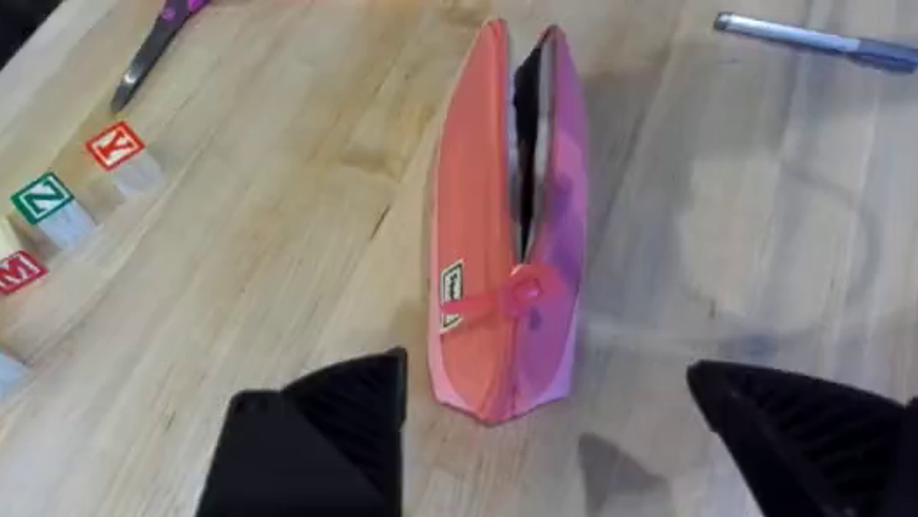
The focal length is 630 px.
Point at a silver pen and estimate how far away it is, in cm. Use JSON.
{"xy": [885, 54], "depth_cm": 44.8}
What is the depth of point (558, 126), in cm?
33.7
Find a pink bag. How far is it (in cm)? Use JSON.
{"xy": [510, 171], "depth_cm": 31.2}
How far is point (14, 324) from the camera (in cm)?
38.8
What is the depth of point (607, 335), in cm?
37.6
